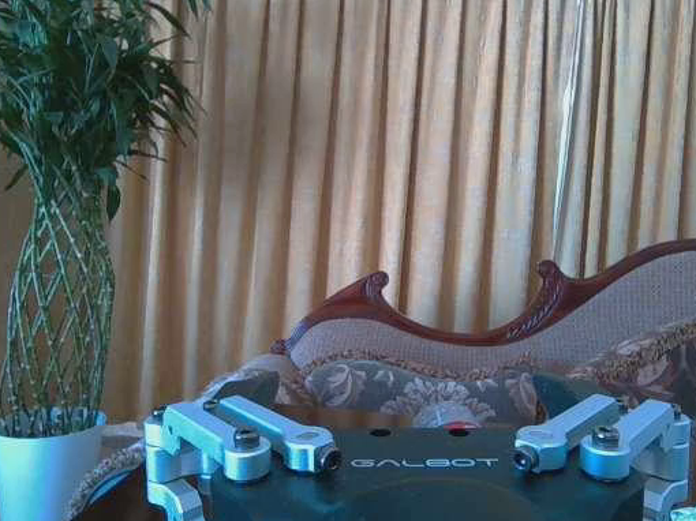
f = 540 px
1. The point at (197,257) and the point at (687,277): which is further from the camera?
The point at (197,257).
2. What depth would a depth sensor at the camera report for the point at (371,252)?
2.3 m.
3. In this image, is the point at (227,179) over 5 m away from the camera? Reply YES or NO.
NO.
4. is the point at (213,246) closer than 1 m to the camera
Reply YES or NO.
NO.
5. Between the point at (239,239) and the point at (227,179), how far is it?
0.3 m.
